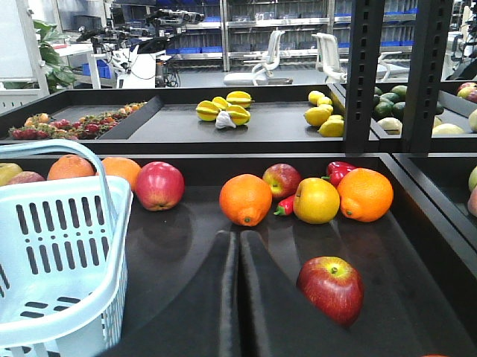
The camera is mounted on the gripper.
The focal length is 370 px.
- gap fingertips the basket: 219 mm
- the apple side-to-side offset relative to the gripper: 102 mm right
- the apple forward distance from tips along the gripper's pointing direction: 235 mm
